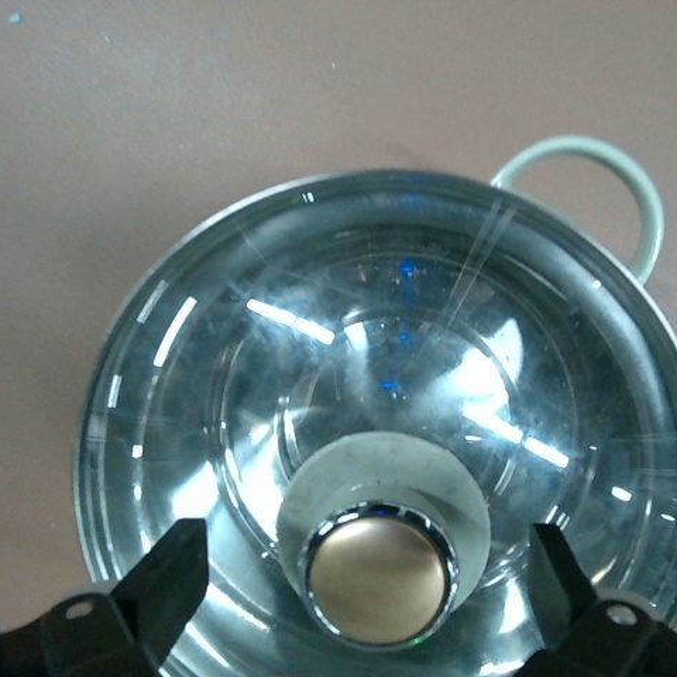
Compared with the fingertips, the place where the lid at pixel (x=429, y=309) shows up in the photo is higher.
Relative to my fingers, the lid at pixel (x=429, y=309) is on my right.
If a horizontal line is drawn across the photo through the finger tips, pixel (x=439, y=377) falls above it.
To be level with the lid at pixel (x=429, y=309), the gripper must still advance 12.3 centimeters.
